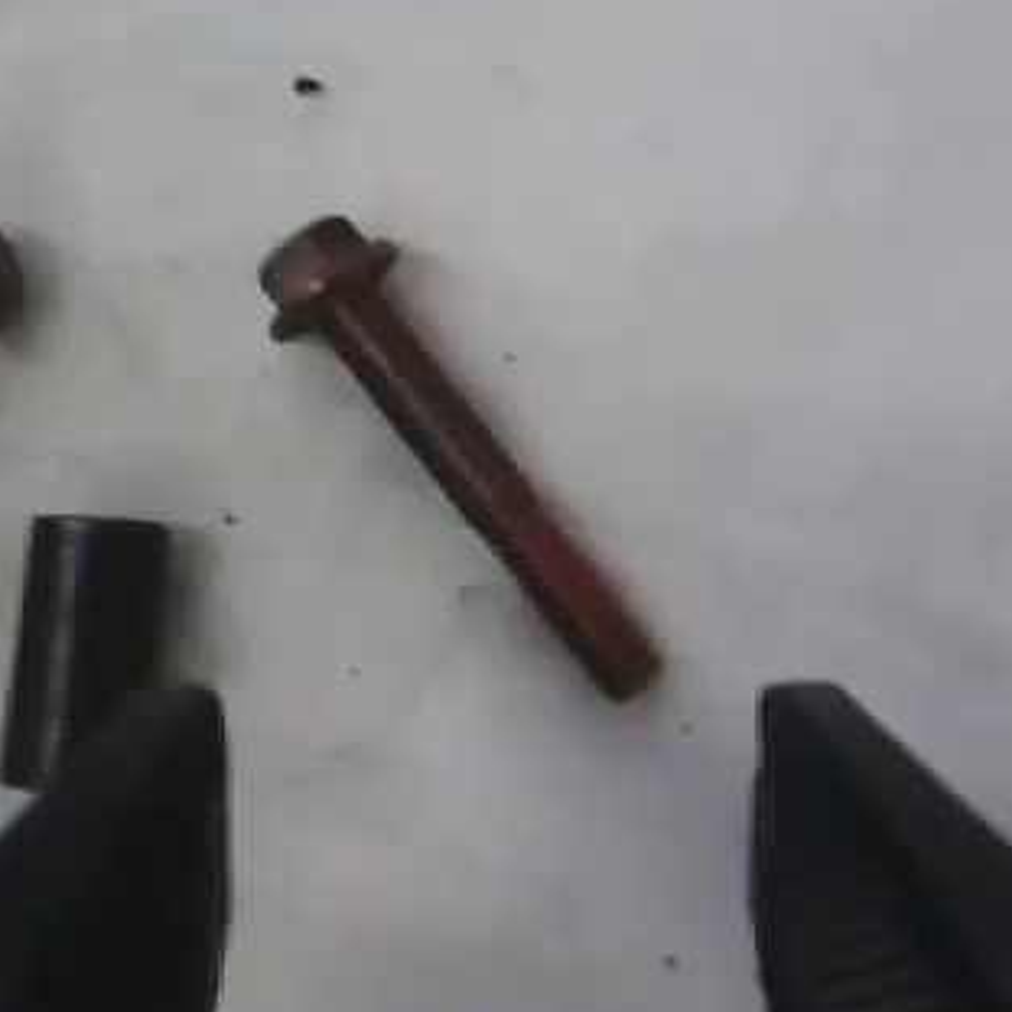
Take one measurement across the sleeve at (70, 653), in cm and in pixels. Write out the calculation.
Physical span ≈ 2.1 cm
Endpoints: (15, 646), (170, 667)
Apparent span = √((170 − 15)² + (667 − 646)²) = 156 px
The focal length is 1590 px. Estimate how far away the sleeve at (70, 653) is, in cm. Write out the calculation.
Depth = focal length × physical span ÷ apparent span = 1590 × 2.1 ÷ 156 = 21.4 cm
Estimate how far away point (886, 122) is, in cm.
21.4
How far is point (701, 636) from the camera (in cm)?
20.3
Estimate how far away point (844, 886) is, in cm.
9.6
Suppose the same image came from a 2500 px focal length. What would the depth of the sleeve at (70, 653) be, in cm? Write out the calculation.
Depth = focal length × physical span ÷ apparent span = 2500 × 2.1 ÷ 156 = 33.7 cm
